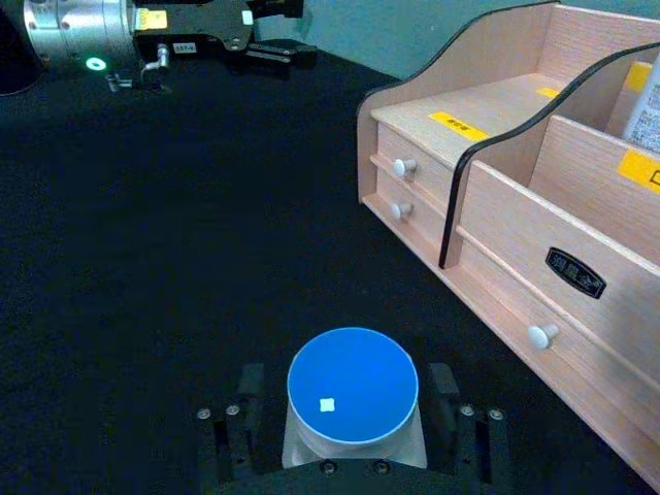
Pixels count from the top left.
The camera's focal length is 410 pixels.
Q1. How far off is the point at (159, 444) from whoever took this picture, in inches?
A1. 8.1 inches

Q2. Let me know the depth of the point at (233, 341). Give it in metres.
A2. 0.253 metres

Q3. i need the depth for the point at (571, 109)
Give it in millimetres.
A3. 243 millimetres

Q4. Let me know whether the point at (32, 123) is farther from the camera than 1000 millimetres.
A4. nope

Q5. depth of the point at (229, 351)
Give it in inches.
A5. 9.8 inches

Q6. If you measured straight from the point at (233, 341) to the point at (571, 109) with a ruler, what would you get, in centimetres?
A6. 25.1 centimetres

